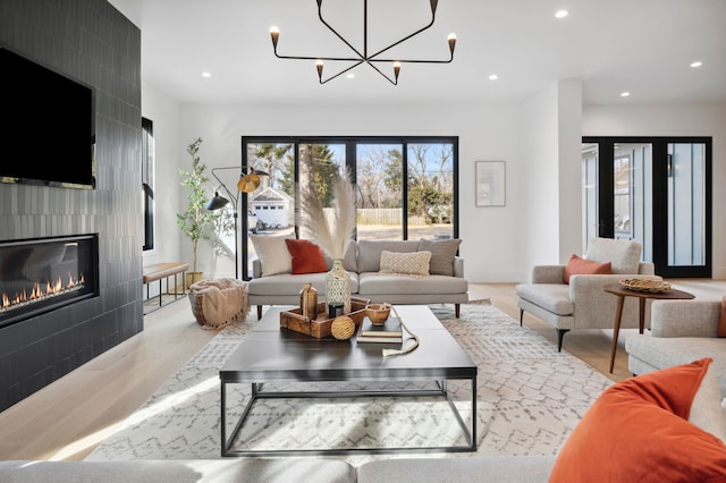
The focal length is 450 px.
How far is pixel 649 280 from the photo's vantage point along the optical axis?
289 cm

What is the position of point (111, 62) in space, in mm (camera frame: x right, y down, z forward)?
(-2026, -1440, 3615)

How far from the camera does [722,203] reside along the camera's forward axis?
23.6ft

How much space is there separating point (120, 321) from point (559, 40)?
489cm

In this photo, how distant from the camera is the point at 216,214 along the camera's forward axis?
6750mm

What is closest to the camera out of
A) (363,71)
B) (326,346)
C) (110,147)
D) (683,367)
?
(683,367)

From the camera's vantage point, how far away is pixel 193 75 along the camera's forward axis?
18.2 feet

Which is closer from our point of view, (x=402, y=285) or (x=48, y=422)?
(x=48, y=422)

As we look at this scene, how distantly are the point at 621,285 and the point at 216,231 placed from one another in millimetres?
5563

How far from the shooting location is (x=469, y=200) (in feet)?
23.2

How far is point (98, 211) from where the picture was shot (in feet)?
11.1

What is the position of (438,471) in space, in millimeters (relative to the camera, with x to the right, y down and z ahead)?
(169, 515, 1006)

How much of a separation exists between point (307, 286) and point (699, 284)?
6.84 m

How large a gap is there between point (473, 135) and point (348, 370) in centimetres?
589

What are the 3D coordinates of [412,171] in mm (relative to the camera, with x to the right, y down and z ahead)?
(780, -1103, 7090)

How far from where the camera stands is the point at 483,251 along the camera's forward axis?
7.12 m

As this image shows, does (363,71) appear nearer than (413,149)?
Yes

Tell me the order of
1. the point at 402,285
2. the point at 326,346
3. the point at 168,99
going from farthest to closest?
the point at 168,99 → the point at 402,285 → the point at 326,346

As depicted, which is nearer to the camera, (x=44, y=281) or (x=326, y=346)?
(x=326, y=346)

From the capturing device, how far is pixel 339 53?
4.88m

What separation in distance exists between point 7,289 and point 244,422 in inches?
63.6

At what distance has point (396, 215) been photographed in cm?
713

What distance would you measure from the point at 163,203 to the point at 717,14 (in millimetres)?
6555
